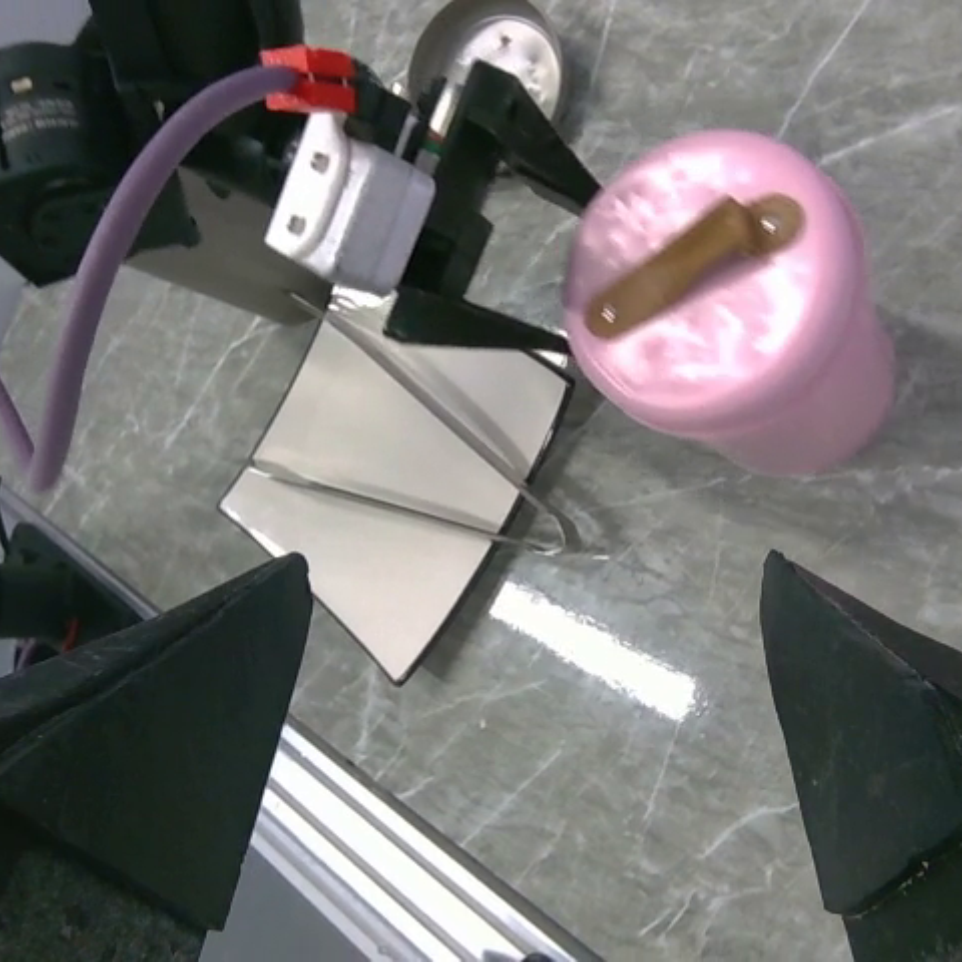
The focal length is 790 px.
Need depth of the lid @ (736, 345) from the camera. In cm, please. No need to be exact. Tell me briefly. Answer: Roughly 25 centimeters from the viewpoint.
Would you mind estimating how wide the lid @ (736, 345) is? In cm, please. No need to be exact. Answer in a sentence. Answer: It measures about 10 centimeters.
